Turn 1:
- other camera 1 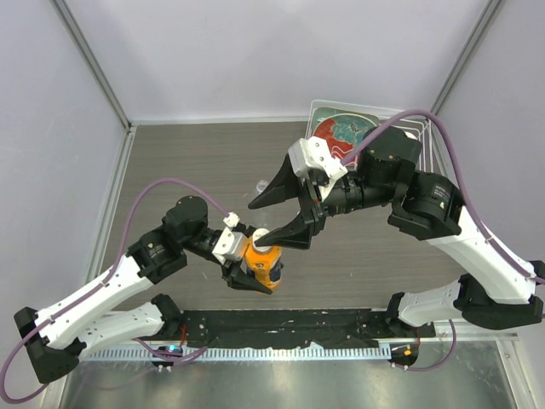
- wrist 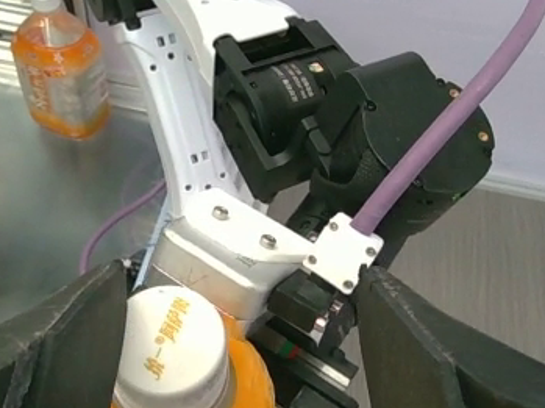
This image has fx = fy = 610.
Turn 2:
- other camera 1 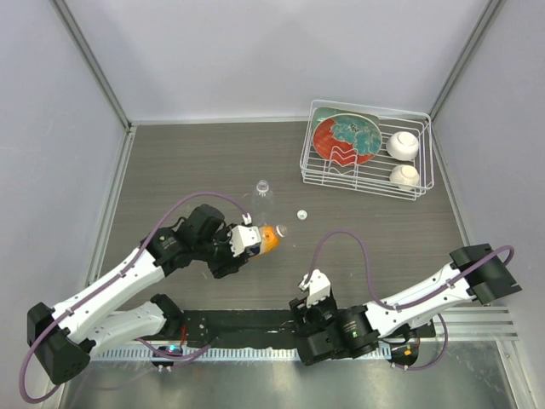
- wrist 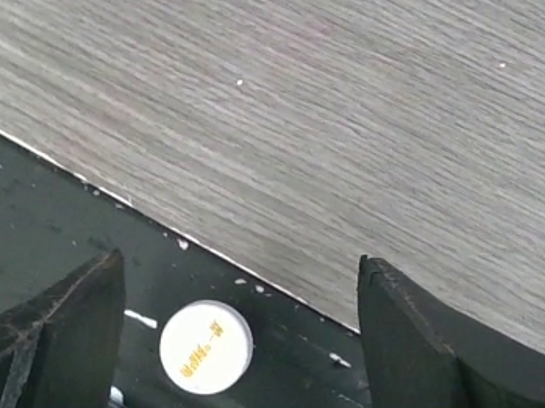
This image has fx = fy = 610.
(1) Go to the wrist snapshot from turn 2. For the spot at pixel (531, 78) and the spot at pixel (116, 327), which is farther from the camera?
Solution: the spot at pixel (531, 78)
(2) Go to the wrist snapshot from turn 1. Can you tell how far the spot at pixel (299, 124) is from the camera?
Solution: ~32.5cm
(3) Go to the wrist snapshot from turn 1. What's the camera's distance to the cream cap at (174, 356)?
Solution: ~14.2cm
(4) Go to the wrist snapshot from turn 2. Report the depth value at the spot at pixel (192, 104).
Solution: ~22.0cm
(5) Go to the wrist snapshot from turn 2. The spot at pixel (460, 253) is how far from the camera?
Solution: ~21.2cm
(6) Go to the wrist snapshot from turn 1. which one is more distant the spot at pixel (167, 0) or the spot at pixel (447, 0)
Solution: the spot at pixel (447, 0)
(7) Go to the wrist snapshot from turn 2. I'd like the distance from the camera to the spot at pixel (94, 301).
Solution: ~12.6cm
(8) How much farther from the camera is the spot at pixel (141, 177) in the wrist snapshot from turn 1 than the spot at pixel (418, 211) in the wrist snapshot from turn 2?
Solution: 56.6cm
